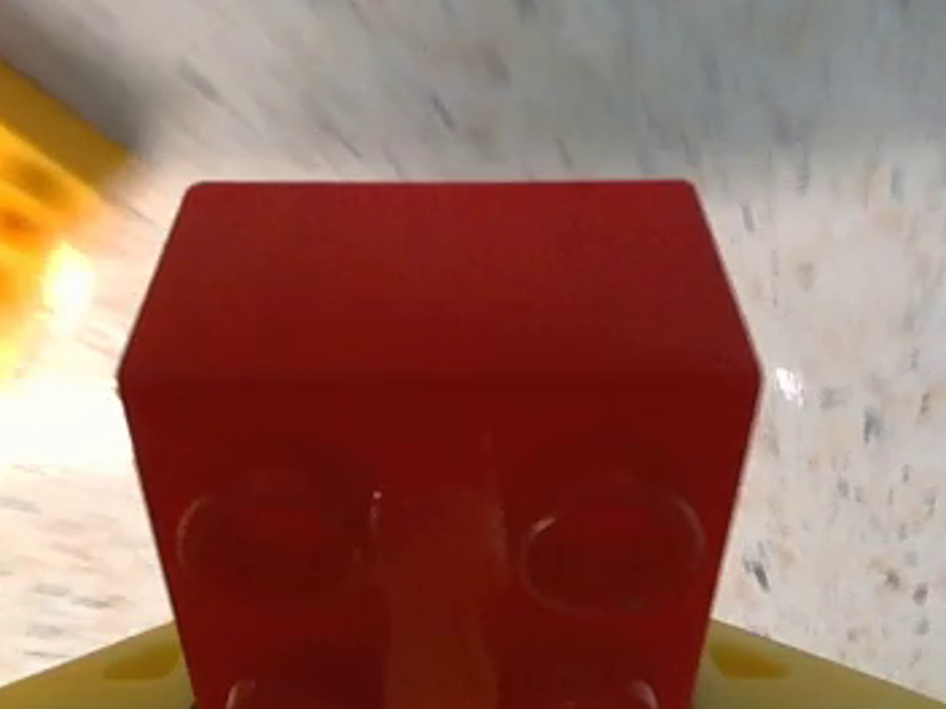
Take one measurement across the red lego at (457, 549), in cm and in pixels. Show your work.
Real span ≈ 3.0 cm
Endpoints: (162, 549), (721, 549)
Apparent span = 721 − 162 = 559 px
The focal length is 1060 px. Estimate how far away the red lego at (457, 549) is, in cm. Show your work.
Distance from the camera = focal length × real span ÷ apparent span = 1060 × 3.0 ÷ 559 = 5.7 cm
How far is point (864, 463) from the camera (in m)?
0.164
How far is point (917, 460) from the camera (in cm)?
16.3
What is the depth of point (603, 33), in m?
0.143
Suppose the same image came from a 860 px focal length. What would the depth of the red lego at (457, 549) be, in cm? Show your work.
Distance from the camera = focal length × real span ÷ apparent span = 860 × 3.0 ÷ 559 = 4.6 cm
